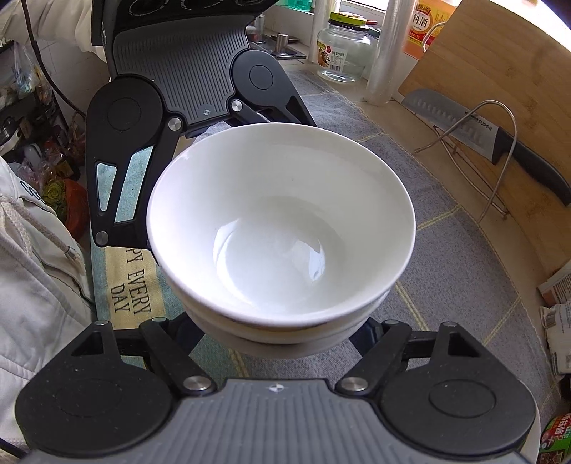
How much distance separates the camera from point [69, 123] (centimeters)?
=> ~153.4 centimeters
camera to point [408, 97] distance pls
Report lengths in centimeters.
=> ~33.0 centimeters
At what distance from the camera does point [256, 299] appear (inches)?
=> ~4.7 inches
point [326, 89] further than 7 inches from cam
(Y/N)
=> Y
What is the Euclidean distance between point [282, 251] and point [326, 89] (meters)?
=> ~0.422 meters
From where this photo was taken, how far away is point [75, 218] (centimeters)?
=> ~113.4 centimeters
